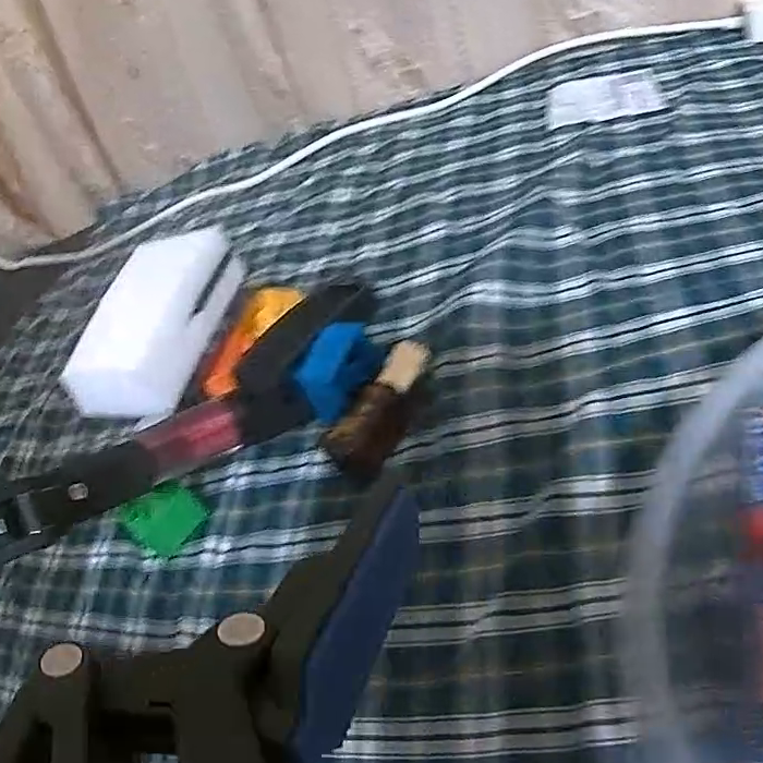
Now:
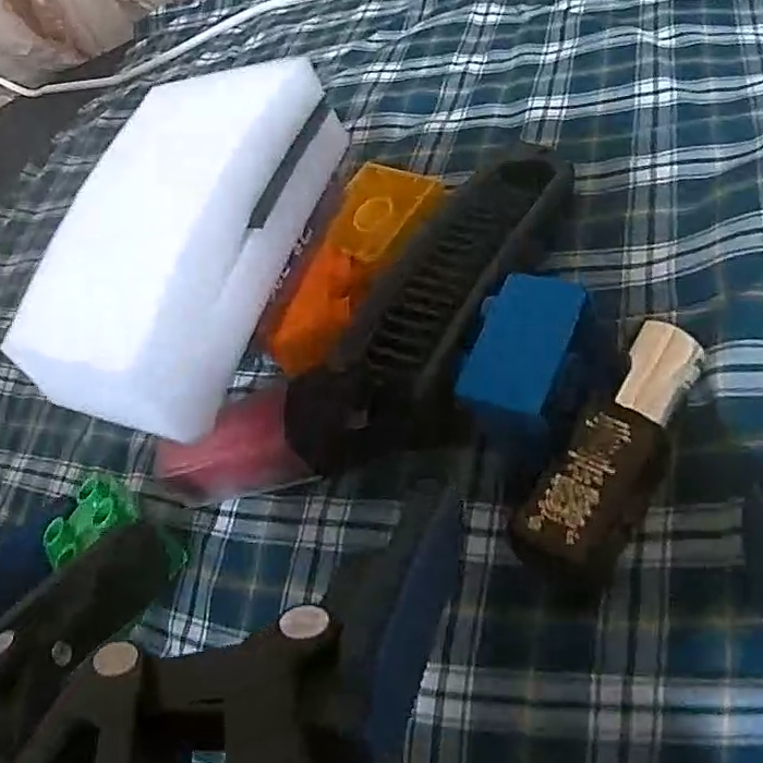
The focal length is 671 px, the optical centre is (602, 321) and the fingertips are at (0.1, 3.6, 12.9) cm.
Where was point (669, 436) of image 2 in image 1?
[408, 398]
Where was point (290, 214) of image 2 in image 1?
[216, 308]
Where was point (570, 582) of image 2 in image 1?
[354, 471]
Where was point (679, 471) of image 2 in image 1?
[417, 419]
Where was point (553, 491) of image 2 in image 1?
[341, 422]
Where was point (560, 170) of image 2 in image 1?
[367, 281]
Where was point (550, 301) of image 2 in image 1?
[344, 333]
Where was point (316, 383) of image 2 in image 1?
[228, 395]
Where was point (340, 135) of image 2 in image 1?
[243, 268]
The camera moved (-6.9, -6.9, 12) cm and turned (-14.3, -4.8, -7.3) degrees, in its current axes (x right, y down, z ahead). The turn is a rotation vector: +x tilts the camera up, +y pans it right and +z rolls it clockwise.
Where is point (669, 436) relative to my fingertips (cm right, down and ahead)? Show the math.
In image 1: (408, 398)
Lens distortion: small
Without the rotation = (408, 398) rotated by (14.3, 4.8, 7.3) degrees = (469, 209)
Parallax in y = 209 - 436 = -227 px
Pixels from centre = 209 - 321 = -112 px
Depth = (focal length * move down - pixels from centre * move ahead) / parallax = (671 * (-6.9) - (-112) * 12) / (-227) = (-4629.9 - (-1344)) / (-227) = -3285.9 / (-227) = 14.5 cm
Right of the camera = (x - centre x) * depth / focal length = (669 - 602) * 14.5 / 671 = 1.4 cm
Down from the camera = (y - centre y) * depth / focal length = (436 - 321) * 14.5 / 671 = 2.5 cm
From the fingertips = (right, down, depth) - fingertips = (1.4, 2.5, 14.5) - (0.1, 3.6, 12.9) = (1.3, -1.1, 1.6) cm
Between the fingers? no
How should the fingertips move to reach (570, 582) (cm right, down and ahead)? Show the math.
In image 1: (354, 471)
Lens distortion: large, but it mostly cancels out here
Without the rotation = (354, 471) rotated by (14.3, 4.8, 7.3) degrees = (414, 272)
Parallax in y = 272 - 582 = -310 px
Pixels from centre = 272 - 321 = -49 px
Depth = (focal length * move down - pixels from centre * move ahead) / parallax = (671 * (-6.9) - (-49) * 12) / (-310) = (-4629.9 - (-588)) / (-310) = -4041.9 / (-310) = 13.0 cm
Right of the camera ≈ -0.7 cm
Down from the camera ≈ 5.3 cm
From the fingertips = (right, down, depth) - fingertips = (-0.7, 5.3, 13.0) - (0.1, 3.6, 12.9) = (-0.8, 1.7, 0.1) cm
Between the fingers? maybe
